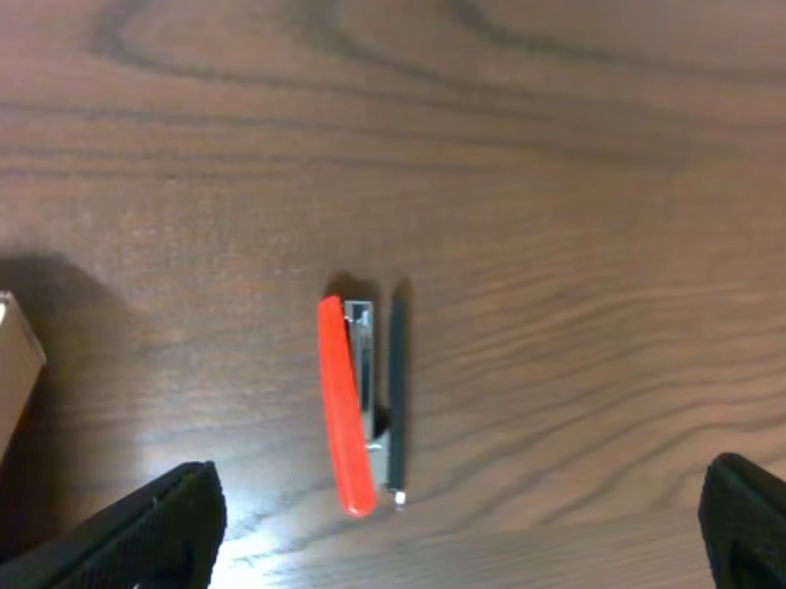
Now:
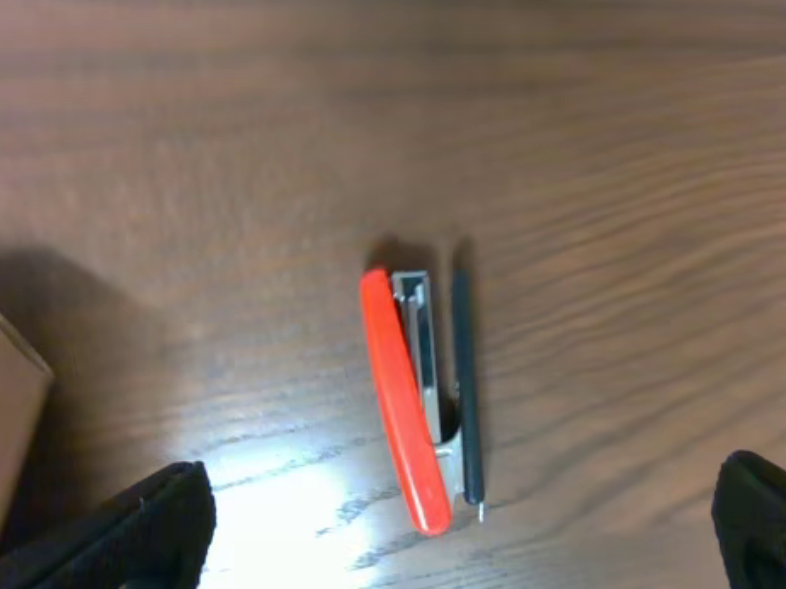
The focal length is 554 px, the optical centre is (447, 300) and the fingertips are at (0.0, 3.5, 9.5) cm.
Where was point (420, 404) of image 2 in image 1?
[358, 407]
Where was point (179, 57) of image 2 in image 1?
[194, 117]
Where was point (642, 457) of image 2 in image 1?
[534, 467]
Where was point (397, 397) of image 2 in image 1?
[340, 400]
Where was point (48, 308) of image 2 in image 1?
[51, 306]
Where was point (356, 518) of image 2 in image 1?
[293, 505]
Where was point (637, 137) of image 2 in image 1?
[541, 215]
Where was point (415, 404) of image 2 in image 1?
[354, 407]
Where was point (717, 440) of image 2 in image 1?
[593, 457]
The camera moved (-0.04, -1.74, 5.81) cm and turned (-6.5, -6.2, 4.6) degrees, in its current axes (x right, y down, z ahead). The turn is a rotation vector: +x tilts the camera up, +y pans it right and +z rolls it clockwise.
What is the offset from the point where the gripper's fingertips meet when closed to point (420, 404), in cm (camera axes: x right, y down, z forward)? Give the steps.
Match in image 1: (358, 407)
Lens distortion: small
Without the rotation = (358, 407) rotated by (6.5, 6.2, -4.6) degrees = (426, 346)
Parallax in y = 346 - 404 = -58 px
Pixels from centre = 346 - 300 = 46 px
Depth = (focal length · move down - pixels from centre · move ahead) / parallax = (554 · (-1.74) - 46 · 5.81) / (-58) = (-963.96 - 267.26) / (-58) = -1231.22 / (-58) = 21.2 cm
Right of the camera = (x - centre x) · depth / focal length = (420 - 447) · 21.2 / 554 = -1.0 cm
Down from the camera = (y - centre y) · depth / focal length = (404 - 300) · 21.2 / 554 = 4.0 cm
From the fingertips = (right, down, depth) - fingertips = (-1.0, 4.0, 21.2) - (0.0, 3.5, 9.5) = (-1.0, 0.5, 11.7) cm
Between the fingers? no
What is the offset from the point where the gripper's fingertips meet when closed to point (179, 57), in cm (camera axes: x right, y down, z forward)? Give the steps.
Match in image 1: (194, 117)
Lens distortion: small
Without the rotation = (194, 117) rotated by (6.5, 6.2, -4.6) degrees = (238, 73)
Parallax in x = 238 - 179 = 59 px
Pixels from centre = 238 - 447 = -209 px
Depth = (focal length · move right - pixels from centre · move ahead) / parallax = (554 · (-0.04) - (-209) · 5.81) / 59 = (-22.16 - (-1214.29)) / 59 = 1192.13 / 59 = 20.2 cm
Right of the camera ≈ -9.9 cm
Down from the camera ≈ -9.0 cm
From the fingertips = (right, down, depth) - fingertips = (-9.9, -9.0, 20.2) - (0.0, 3.5, 9.5) = (-9.9, -12.5, 10.7) cm
Between the fingers? no
